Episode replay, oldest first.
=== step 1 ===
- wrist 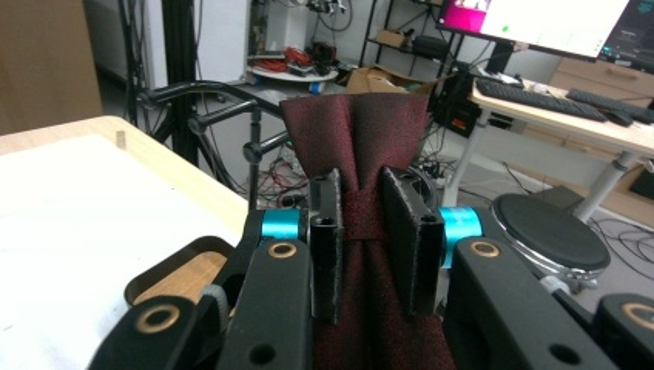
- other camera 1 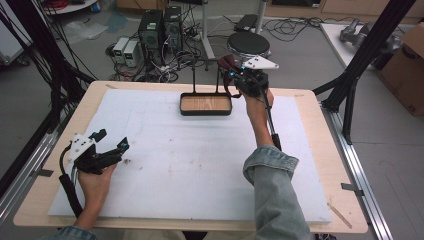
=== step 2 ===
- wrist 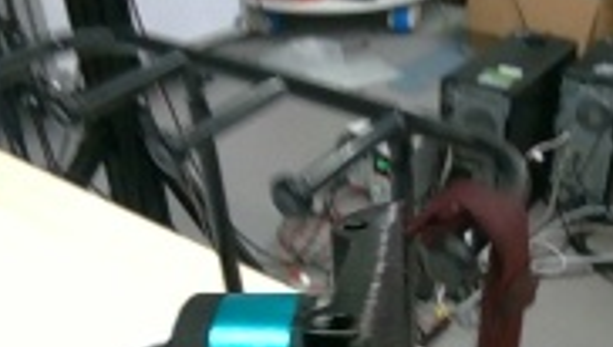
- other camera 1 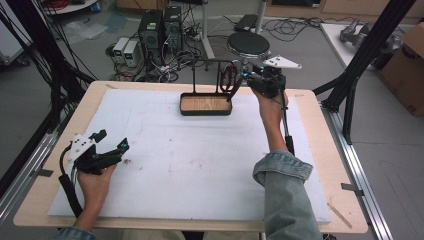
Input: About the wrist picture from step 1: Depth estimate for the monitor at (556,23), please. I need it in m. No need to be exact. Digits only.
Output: 1.2
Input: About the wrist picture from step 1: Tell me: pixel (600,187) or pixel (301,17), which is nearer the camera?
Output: pixel (600,187)
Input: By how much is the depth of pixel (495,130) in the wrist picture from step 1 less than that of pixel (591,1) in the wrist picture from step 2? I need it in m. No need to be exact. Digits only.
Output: 0.6
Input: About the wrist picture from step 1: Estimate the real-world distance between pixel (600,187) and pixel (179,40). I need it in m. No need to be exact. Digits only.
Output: 1.8
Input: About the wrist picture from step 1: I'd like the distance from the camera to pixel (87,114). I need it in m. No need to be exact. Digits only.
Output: 1.7
